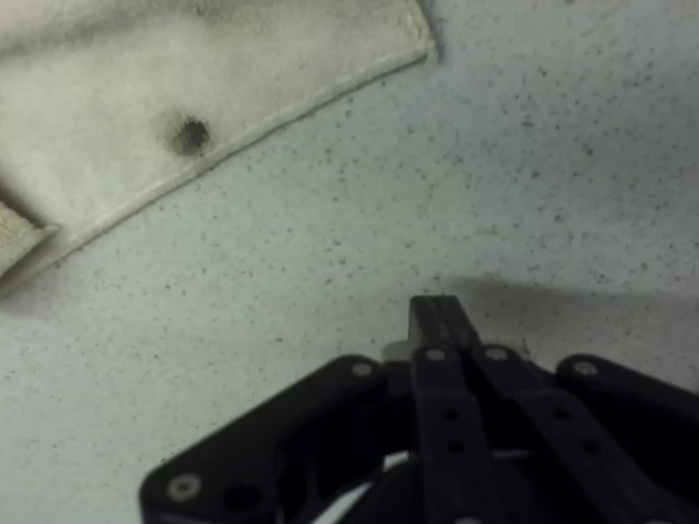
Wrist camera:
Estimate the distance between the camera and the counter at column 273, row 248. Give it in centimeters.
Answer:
19.3 centimetres
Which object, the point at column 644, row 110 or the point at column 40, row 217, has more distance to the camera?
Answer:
The point at column 40, row 217
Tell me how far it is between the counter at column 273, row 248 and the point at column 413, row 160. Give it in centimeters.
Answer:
5.9 centimetres
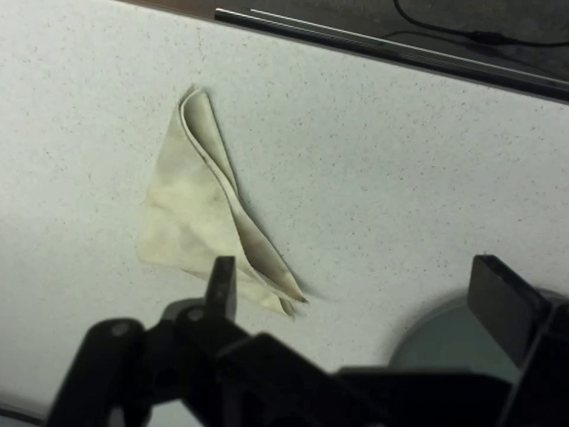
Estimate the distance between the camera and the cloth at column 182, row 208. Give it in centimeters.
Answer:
45.9 centimetres
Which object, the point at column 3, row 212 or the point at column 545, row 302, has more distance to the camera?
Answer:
The point at column 3, row 212
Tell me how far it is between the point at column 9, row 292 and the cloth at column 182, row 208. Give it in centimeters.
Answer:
29.5 centimetres
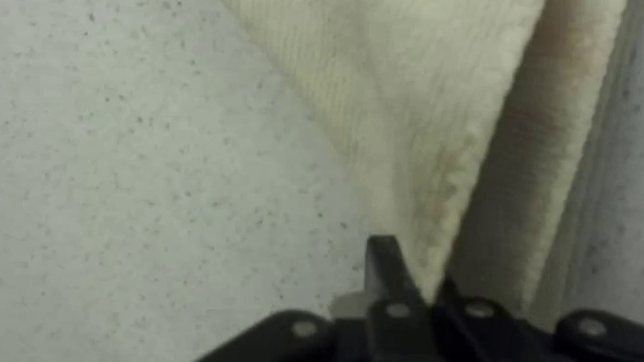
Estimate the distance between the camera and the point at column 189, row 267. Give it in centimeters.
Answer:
26.8 centimetres
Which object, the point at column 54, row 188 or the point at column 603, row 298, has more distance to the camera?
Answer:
The point at column 54, row 188
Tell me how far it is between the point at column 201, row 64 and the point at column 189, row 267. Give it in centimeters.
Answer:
8.5 centimetres
